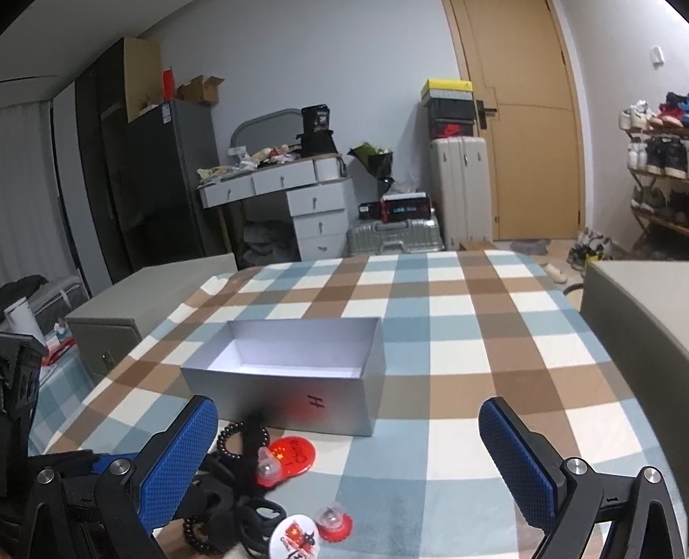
In this photo, of the spot at pixel 582,503 and the spot at pixel 388,116, the more distant one is the spot at pixel 388,116.
From where the picture was taken, the spot at pixel 216,75 is about 1.98 meters away.
A string stretched from the spot at pixel 512,113 to the spot at pixel 521,70 would measure 0.37 meters.
Relative to the camera, the spot at pixel 512,113 sits at a depth of 1.74 meters.
The vector from the spot at pixel 364,431 to the spot at pixel 582,503 has a length of 0.21 meters.
Between the spot at pixel 364,431 and the spot at pixel 361,167, the more distant from the lens is the spot at pixel 361,167.
The distance from the camera to the spot at pixel 521,70 is 1.59 meters.
